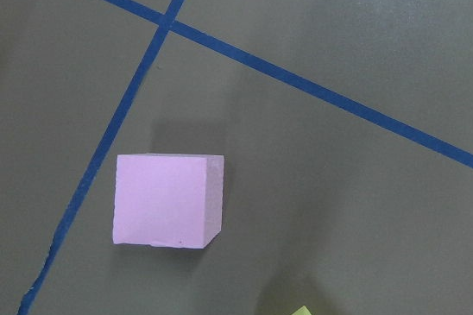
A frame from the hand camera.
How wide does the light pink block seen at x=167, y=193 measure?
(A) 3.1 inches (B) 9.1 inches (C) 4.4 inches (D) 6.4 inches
A
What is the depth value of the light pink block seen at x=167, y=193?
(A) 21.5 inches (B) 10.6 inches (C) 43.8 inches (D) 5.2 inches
B
